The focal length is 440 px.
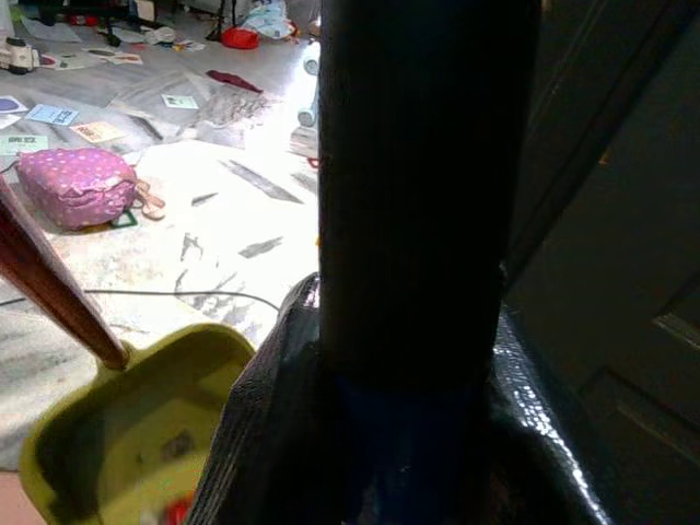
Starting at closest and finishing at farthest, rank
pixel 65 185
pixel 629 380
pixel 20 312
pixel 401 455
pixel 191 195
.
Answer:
pixel 401 455 → pixel 629 380 → pixel 20 312 → pixel 65 185 → pixel 191 195

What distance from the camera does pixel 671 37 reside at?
0.348 m

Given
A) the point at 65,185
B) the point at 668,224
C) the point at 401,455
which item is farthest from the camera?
the point at 65,185

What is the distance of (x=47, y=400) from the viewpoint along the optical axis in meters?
0.848

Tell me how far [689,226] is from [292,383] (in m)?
0.451

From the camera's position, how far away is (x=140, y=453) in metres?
0.559

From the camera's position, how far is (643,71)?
364 millimetres

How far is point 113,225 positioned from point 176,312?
0.378m

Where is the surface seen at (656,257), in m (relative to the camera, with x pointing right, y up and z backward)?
(0.288, -0.001, -0.410)

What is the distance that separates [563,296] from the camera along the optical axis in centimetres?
48.1

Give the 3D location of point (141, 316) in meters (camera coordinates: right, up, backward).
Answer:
(-0.478, -0.141, -1.045)

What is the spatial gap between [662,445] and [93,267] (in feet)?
3.888

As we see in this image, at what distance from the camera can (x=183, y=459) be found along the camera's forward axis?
0.577m

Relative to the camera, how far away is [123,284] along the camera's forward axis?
110.6 centimetres

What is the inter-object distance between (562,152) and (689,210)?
11.5 cm

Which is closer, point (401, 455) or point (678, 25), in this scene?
point (401, 455)

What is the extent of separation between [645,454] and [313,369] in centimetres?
57.9

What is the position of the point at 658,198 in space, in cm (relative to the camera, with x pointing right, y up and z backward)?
(27.9, 5.2, -39.4)

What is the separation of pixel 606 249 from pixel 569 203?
5.7cm

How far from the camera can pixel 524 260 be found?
1.612 ft

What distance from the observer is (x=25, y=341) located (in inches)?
36.46

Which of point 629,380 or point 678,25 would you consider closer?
point 678,25

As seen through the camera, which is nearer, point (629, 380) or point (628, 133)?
point (628, 133)
